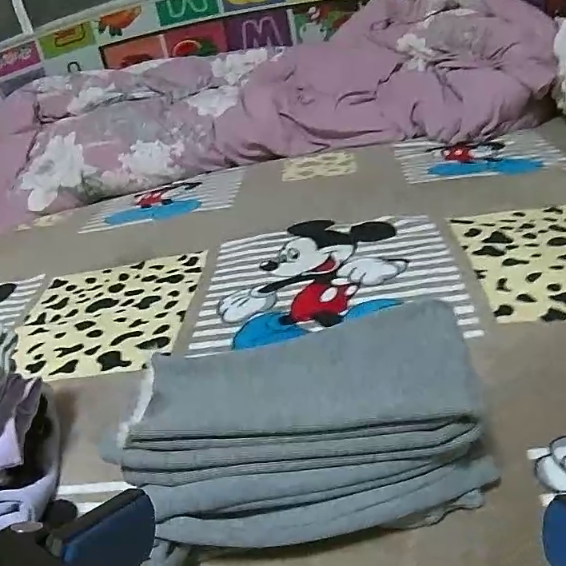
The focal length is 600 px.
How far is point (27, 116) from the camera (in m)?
1.20
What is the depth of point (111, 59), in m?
1.32
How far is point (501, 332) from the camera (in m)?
0.52
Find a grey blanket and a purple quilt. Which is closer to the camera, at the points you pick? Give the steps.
Grey blanket: pixel (349, 428), depth ≈ 35.1 cm
Purple quilt: pixel (447, 66), depth ≈ 109.8 cm
Compare the depths: 35.1 < 109.8
Closer: grey blanket
